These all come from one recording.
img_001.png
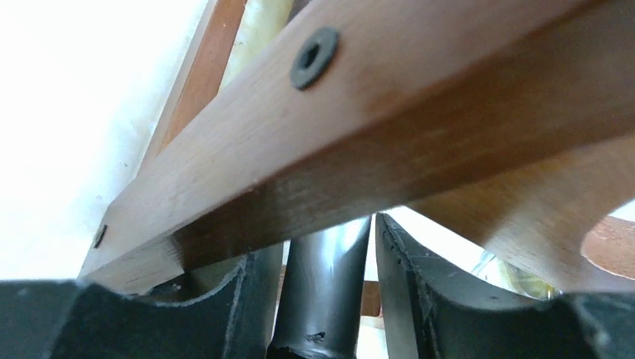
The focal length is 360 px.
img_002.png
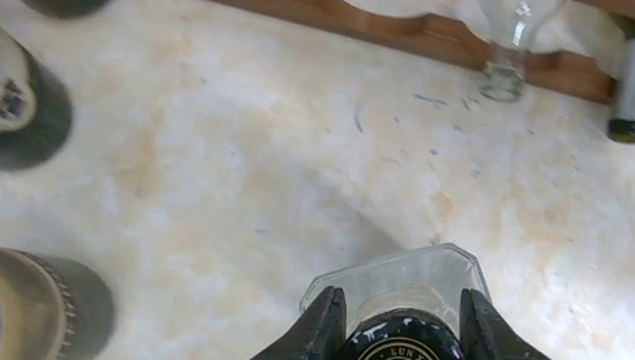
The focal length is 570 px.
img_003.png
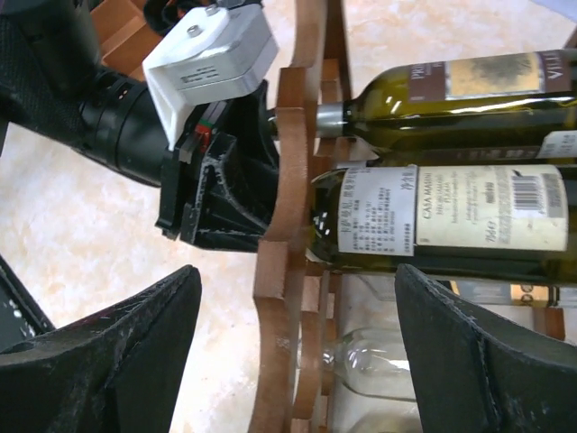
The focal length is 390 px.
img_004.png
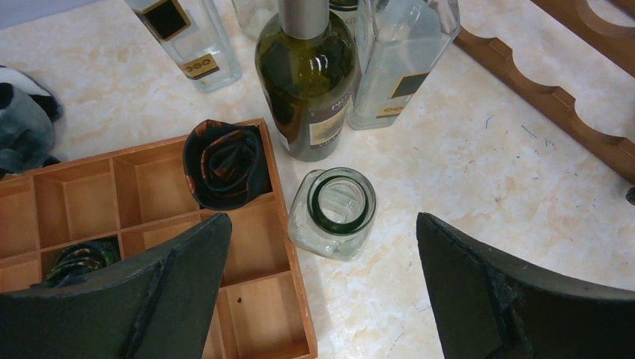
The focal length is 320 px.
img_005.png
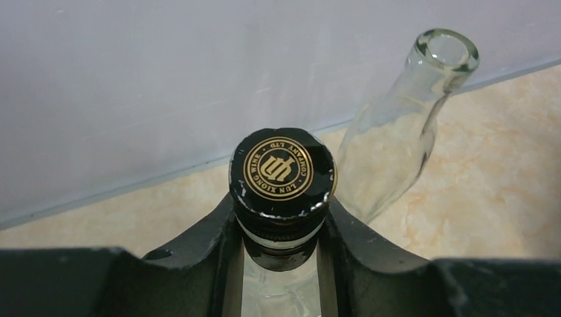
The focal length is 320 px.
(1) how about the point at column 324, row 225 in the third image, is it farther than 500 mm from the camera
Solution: no
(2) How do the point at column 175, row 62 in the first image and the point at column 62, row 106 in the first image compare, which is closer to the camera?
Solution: point at column 62, row 106 in the first image
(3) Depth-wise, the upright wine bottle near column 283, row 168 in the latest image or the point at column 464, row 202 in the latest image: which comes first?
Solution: upright wine bottle near column 283, row 168 in the latest image
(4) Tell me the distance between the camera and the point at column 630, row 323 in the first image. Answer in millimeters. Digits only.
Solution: 31
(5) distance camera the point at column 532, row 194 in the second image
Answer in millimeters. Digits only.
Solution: 394
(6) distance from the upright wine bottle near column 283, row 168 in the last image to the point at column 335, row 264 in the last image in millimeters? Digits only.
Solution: 33
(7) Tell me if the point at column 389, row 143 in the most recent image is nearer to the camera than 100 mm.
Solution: no
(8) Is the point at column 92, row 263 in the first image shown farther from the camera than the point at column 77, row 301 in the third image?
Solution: no
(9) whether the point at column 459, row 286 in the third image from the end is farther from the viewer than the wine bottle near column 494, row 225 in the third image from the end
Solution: yes
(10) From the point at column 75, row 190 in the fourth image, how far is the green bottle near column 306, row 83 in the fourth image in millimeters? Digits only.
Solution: 343
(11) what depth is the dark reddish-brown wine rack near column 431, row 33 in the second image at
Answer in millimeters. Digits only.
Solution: 377
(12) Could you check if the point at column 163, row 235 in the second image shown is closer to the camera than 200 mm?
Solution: no
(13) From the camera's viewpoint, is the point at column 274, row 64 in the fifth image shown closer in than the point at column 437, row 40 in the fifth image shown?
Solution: no
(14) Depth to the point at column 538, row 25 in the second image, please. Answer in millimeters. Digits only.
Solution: 377
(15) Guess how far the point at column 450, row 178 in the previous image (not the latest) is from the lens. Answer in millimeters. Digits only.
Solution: 405
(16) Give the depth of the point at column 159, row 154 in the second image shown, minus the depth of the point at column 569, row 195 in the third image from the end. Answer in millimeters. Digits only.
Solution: 191
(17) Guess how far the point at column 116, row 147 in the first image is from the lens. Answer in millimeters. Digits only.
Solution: 144
